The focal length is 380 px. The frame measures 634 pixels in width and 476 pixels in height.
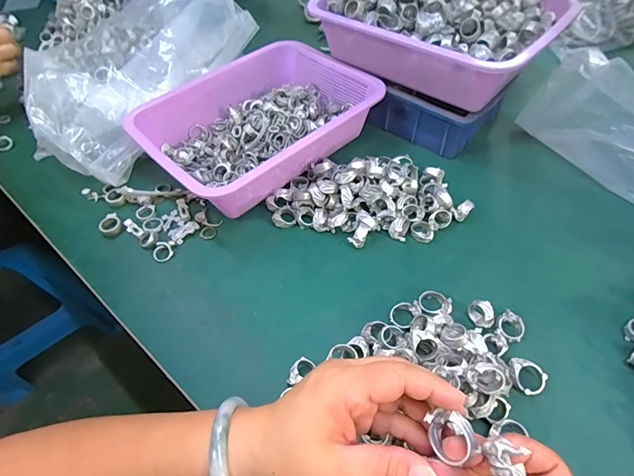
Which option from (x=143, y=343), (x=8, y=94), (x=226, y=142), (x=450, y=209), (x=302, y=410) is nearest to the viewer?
(x=302, y=410)

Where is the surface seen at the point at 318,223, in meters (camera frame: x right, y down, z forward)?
(0.002, -0.018, 0.452)

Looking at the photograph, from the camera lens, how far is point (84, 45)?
0.57m

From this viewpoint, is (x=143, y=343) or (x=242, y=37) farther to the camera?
(x=242, y=37)

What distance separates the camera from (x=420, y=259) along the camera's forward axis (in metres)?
0.43

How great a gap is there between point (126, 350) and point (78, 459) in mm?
1010

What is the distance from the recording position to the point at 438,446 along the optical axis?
0.716ft

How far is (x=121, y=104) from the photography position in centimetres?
51.2

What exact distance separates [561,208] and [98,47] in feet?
2.25

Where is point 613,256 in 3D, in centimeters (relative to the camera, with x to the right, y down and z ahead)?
(32.9, 2.1, 42.0)

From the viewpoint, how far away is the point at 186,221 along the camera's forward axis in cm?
47.7

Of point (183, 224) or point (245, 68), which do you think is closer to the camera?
point (183, 224)

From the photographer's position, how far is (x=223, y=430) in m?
0.23

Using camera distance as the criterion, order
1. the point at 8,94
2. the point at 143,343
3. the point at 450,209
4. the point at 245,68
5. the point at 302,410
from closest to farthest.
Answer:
the point at 302,410, the point at 143,343, the point at 450,209, the point at 245,68, the point at 8,94

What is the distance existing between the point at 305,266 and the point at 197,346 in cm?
14.3

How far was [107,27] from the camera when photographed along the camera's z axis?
0.60m

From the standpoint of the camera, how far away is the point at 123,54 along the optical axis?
56.5cm

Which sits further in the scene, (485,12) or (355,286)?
(485,12)

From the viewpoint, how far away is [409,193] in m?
0.47

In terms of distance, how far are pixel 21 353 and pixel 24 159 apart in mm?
676

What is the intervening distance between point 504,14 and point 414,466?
505mm

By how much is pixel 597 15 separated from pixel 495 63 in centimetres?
44.2

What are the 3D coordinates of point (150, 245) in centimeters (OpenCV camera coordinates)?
(-19.9, 0.9, 45.3)
